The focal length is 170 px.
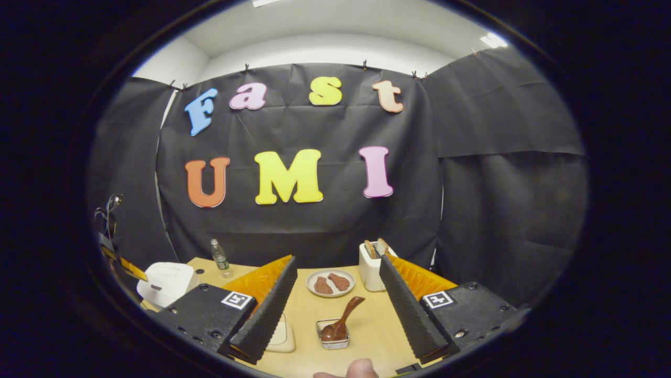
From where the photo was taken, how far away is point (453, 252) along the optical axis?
79.8 cm

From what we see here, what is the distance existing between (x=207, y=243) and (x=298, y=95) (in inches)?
45.64

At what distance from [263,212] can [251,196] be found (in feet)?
0.383

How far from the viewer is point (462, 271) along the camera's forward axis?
688 mm

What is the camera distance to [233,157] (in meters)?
0.799

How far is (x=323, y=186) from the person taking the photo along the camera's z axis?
88.2 centimetres

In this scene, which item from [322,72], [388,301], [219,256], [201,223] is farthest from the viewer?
[322,72]

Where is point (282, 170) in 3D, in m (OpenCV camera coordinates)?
(-0.283, -0.131, 0.858)

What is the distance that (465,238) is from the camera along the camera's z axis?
0.733 meters

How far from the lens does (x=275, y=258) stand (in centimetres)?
82.1

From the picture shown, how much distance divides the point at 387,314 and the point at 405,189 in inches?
29.69

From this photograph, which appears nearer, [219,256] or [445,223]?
[219,256]

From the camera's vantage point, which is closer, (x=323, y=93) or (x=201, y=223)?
(x=201, y=223)

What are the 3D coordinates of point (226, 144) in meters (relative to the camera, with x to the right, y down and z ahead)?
(-0.621, -0.311, 0.781)

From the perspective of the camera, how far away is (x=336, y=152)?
0.898m

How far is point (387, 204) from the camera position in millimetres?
915

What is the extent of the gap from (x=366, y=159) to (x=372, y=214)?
0.344 m
